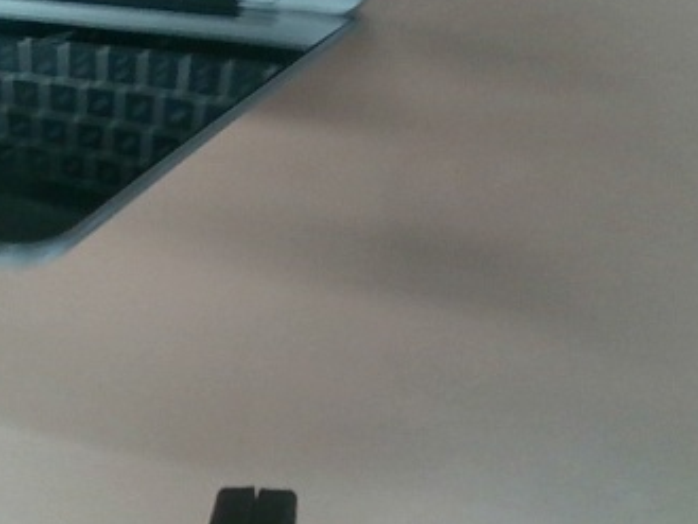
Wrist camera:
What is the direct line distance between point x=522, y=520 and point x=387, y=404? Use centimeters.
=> 9.2 cm
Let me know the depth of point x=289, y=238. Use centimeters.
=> 36.7 cm
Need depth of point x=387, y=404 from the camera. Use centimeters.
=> 39.9 cm
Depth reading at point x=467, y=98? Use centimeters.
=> 31.4 cm
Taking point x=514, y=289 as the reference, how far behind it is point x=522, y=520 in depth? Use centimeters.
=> 6.4 cm
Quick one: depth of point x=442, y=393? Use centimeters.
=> 38.7 cm
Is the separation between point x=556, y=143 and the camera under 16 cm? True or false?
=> False
